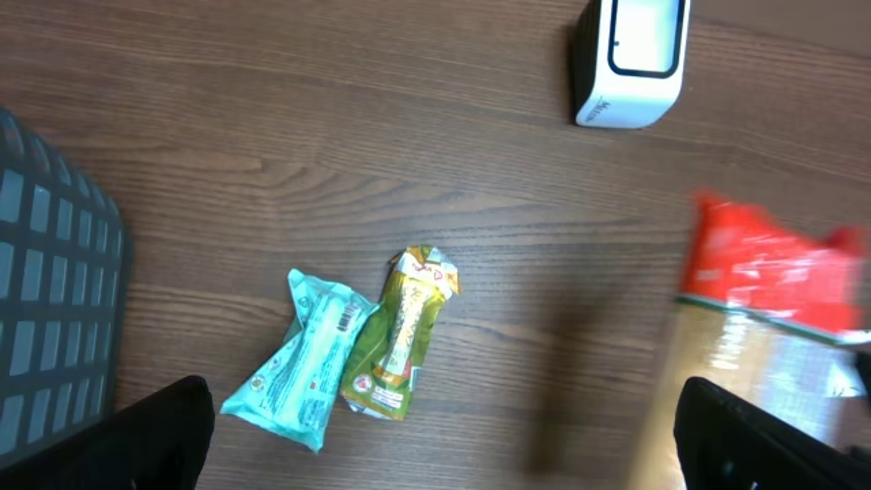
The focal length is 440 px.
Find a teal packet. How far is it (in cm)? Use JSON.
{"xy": [282, 400], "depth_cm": 33.4}
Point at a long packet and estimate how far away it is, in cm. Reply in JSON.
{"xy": [385, 361], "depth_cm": 34.8}
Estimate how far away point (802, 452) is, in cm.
6.4
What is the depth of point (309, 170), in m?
0.41
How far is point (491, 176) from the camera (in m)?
0.43
